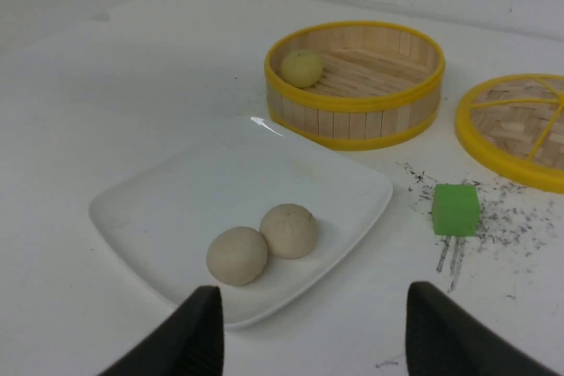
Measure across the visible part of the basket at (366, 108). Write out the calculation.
True size ≈ 20.2 cm
Opposite edges: (267, 85), (440, 85)
Apparent size = 440 - 267 = 173 px
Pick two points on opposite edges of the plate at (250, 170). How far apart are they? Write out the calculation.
True size ≈ 23.5 cm
Opposite edges: (145, 282), (334, 152)
Apparent size = sqrt((334 - 145)^2 + (282 - 152)^2) = 229 px
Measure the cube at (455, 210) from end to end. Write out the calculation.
True size ≈ 4.7 cm
Opposite edges: (455, 235), (456, 185)
Apparent size = sqrt((456 - 455)^2 + (235 - 185)^2) = 50 px
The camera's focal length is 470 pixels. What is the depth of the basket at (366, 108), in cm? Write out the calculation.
Depth = focal length * true size / apparent size = 470 * 20.2 / 173 = 54.9 cm
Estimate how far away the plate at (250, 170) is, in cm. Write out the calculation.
Depth = focal length * true size / apparent size = 470 * 23.5 / 229 = 48.2 cm
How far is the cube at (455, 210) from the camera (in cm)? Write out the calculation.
Depth = focal length * true size / apparent size = 470 * 4.7 / 50 = 44.2 cm
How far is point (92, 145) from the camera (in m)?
0.59
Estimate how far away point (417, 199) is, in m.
0.48
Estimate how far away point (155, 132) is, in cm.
60.6
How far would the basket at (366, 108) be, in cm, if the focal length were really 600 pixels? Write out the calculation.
Depth = focal length * true size / apparent size = 600 * 20.2 / 173 = 70.1 cm
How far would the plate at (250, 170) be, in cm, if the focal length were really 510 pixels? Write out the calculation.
Depth = focal length * true size / apparent size = 510 * 23.5 / 229 = 52.3 cm
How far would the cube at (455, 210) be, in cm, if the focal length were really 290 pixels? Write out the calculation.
Depth = focal length * true size / apparent size = 290 * 4.7 / 50 = 27.3 cm
